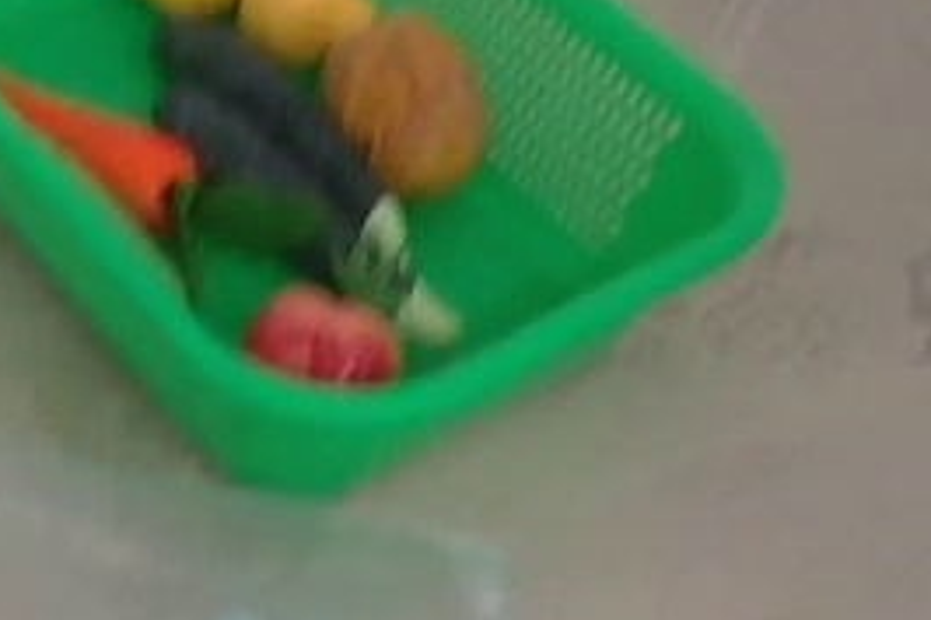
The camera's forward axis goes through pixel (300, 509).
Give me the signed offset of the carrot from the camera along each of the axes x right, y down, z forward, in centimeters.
(-8.0, -14.6, 54.3)
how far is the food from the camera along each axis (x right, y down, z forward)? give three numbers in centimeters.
(4.3, -16.9, 56.4)
